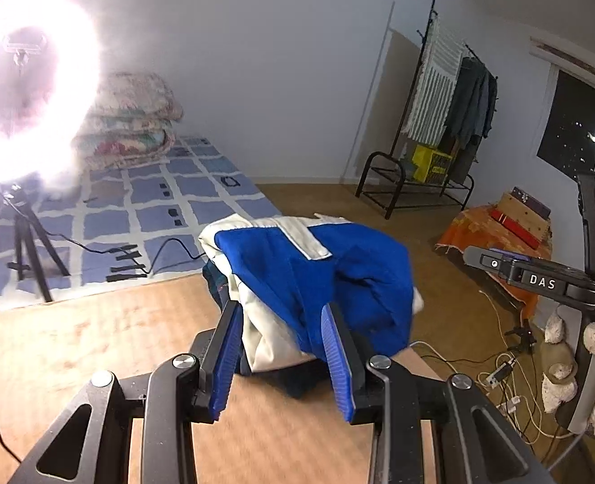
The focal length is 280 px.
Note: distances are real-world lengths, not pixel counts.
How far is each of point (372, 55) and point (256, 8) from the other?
0.97 m

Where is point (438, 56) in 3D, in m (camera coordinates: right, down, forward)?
(0.996, -1.269, 1.400)

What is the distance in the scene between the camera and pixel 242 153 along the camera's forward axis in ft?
5.17

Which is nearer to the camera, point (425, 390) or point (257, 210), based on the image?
point (425, 390)

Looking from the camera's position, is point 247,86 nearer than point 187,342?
No

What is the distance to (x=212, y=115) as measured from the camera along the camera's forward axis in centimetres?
132.3

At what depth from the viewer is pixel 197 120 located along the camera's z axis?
1.29 m

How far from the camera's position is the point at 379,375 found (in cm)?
7.3

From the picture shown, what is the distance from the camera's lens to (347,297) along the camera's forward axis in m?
0.36

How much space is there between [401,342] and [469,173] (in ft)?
9.93

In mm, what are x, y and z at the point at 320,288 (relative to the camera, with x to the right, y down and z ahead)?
(29, 57, 341)

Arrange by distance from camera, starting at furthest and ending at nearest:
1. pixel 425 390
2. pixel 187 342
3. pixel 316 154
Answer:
pixel 316 154 → pixel 187 342 → pixel 425 390

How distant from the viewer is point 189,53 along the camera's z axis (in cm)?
104.9

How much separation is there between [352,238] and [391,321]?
155mm

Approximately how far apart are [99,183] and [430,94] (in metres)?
1.98

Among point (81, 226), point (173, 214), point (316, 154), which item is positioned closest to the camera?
point (81, 226)

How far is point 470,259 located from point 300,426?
0.28 meters

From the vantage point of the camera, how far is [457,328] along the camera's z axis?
0.97 metres

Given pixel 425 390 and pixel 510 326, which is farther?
pixel 510 326

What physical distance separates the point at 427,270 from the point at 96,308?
1.39 meters

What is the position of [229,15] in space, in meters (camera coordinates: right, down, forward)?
(-0.325, -1.158, 1.026)

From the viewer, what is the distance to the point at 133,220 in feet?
1.87

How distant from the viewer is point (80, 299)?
1.121ft
